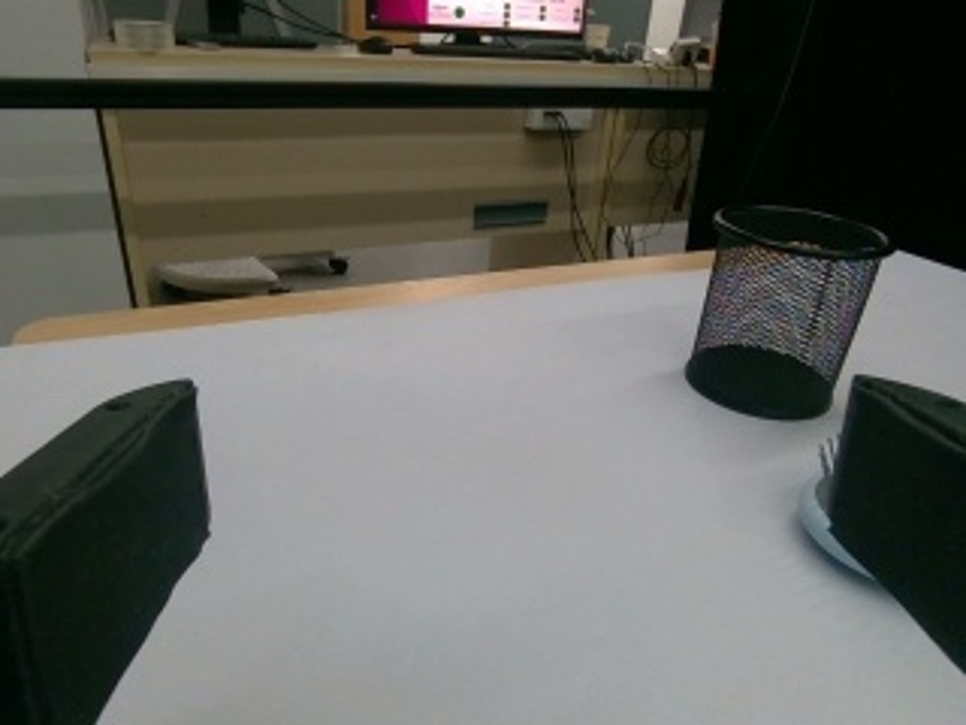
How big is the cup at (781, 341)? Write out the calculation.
Actual size ≈ 12.4 cm
Opposite edges: (767, 415), (807, 210)
Size in pixels = √((807 - 767)² + (415 - 210)²) = 209 px
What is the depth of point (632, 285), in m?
0.547
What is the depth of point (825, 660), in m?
0.219
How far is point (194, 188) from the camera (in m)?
1.373
